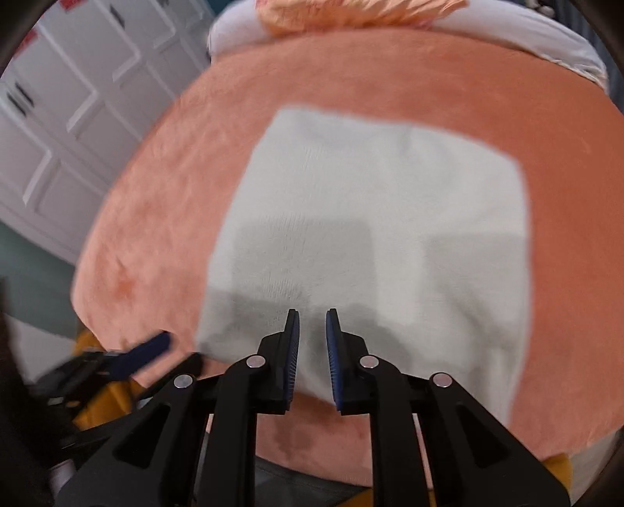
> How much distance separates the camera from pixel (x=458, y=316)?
Approximately 5.6 in
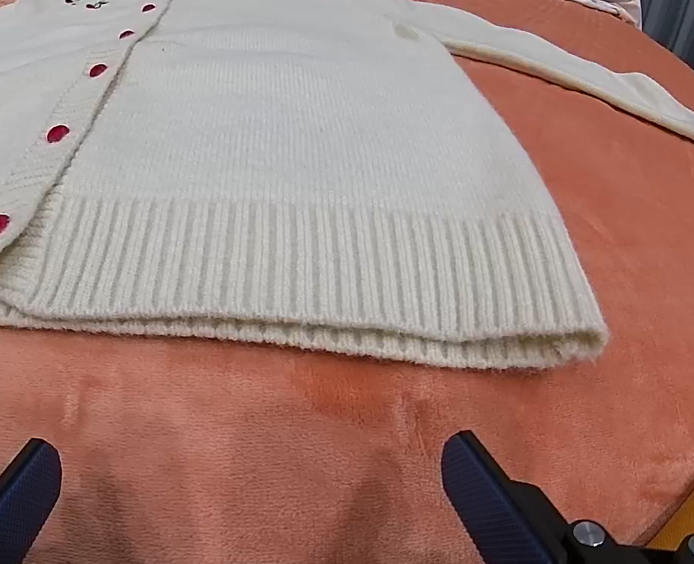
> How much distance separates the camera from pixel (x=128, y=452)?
Approximately 4.6 in
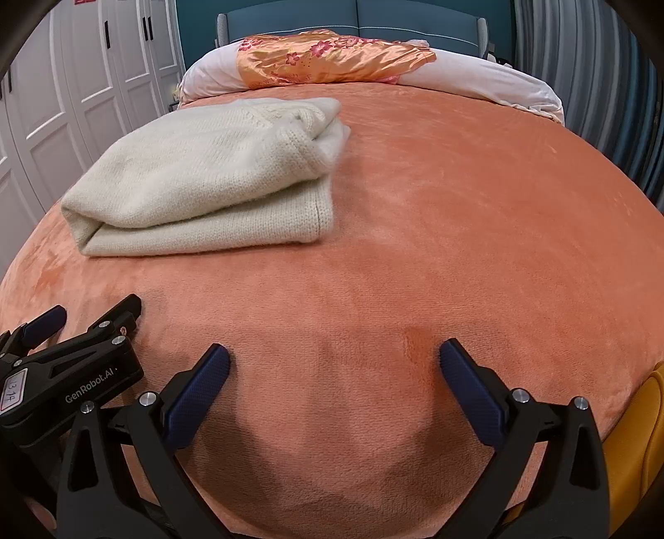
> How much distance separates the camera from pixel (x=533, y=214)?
Approximately 6.6 in
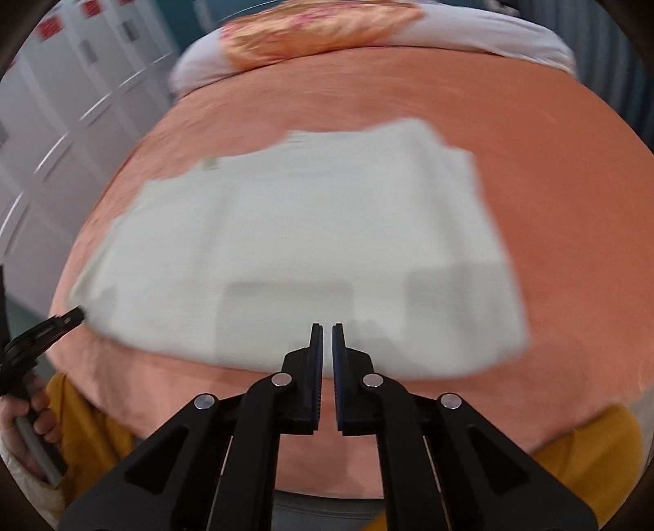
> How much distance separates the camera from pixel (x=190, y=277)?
Approximately 8.3 in
